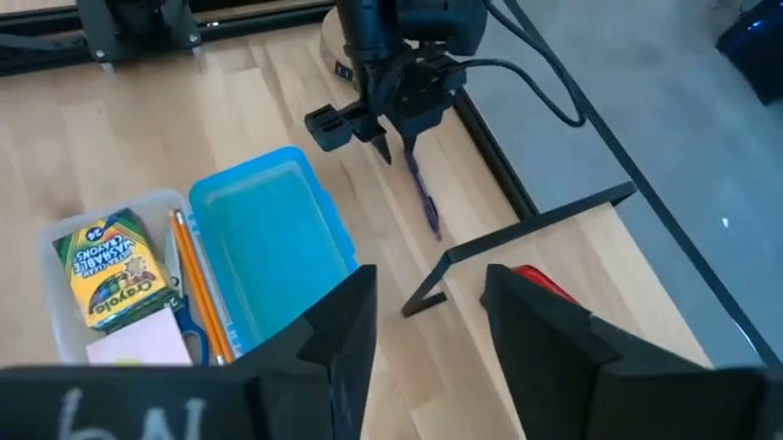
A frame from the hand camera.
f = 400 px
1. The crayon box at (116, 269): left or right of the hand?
left
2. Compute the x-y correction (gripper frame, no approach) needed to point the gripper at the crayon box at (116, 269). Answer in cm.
left 26.4, then down 11.6
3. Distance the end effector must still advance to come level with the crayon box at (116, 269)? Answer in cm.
23.5
